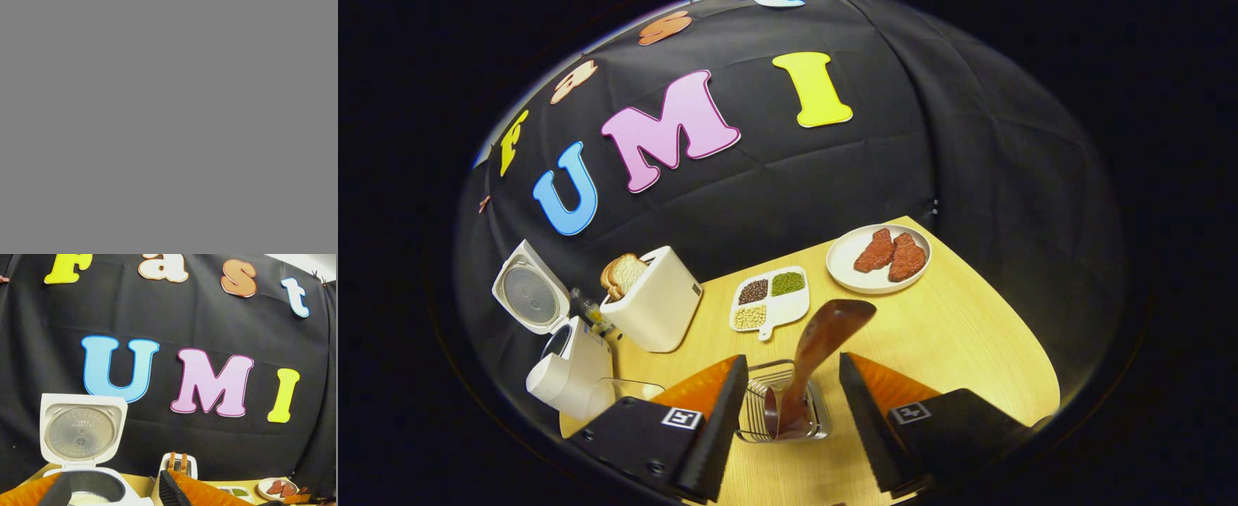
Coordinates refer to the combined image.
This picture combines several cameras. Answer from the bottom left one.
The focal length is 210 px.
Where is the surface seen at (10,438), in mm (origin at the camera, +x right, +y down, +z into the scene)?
(-735, 338, 738)

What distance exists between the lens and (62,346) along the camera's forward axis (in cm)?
77.5

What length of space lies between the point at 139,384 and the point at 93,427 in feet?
1.16

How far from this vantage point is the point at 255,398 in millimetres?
864

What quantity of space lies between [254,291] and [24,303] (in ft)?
3.66

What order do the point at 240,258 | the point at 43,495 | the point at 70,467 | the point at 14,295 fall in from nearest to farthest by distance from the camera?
the point at 43,495
the point at 70,467
the point at 14,295
the point at 240,258

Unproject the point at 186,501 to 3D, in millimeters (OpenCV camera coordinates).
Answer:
(16, 80, 102)

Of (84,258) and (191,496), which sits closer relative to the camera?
(191,496)

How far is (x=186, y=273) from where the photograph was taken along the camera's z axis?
84.0 centimetres

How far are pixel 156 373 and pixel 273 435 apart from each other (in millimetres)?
649

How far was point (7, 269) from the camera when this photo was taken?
2.242 feet

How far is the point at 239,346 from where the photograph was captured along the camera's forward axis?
0.87m

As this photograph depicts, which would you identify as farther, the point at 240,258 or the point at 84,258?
the point at 240,258

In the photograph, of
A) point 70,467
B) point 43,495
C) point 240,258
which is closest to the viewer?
point 43,495

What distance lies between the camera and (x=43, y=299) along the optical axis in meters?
0.74

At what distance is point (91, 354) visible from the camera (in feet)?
2.60

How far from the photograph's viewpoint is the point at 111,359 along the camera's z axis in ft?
2.65

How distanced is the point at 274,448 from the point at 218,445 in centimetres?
30.5

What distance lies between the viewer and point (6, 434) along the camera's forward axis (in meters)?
0.73

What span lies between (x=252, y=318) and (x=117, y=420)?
78.4 cm

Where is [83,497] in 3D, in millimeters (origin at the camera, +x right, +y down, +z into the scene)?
(-224, 402, 481)

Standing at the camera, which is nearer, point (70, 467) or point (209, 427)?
point (70, 467)

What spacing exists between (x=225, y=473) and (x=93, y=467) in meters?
0.61
